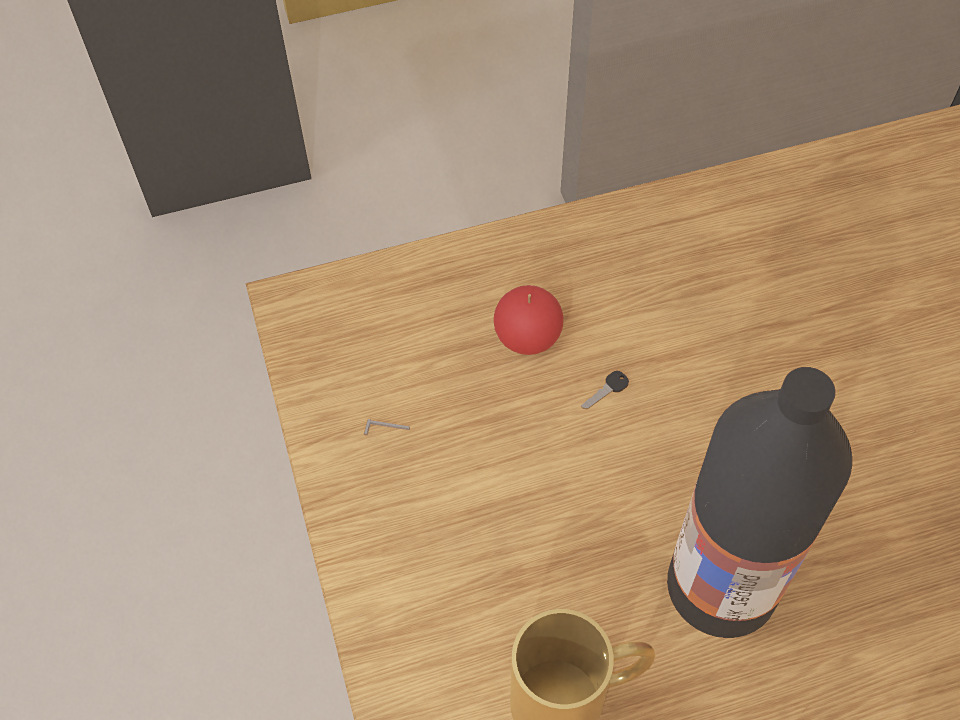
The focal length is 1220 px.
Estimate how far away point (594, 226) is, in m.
1.15
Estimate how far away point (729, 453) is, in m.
0.75
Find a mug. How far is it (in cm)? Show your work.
Pixel: (568, 667)
Edges: (511, 664), (651, 664)
Apparent size = 651 − 511 = 140 px
True size ≈ 10.1 cm
Distance from the camera = focal length × true size / apparent size = 1220 × 10.1 / 140 = 88.0 cm
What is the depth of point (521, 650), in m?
0.86
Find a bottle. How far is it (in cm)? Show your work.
Pixel: (759, 504)
Edges: (698, 480), (824, 522)
Apparent size = √((824 − 698)² + (522 − 480)²) = 133 px
True size ≈ 8.4 cm
Distance from the camera = focal length × true size / apparent size = 1220 × 8.4 / 133 = 77.1 cm
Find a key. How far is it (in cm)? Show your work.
Pixel: (608, 388)
Edges: (581, 407), (625, 375)
Apparent size = √((625 − 581)² + (407 − 375)²) = 54 px
True size ≈ 4.9 cm
Distance from the camera = focal length × true size / apparent size = 1220 × 4.9 / 54 = 110.7 cm
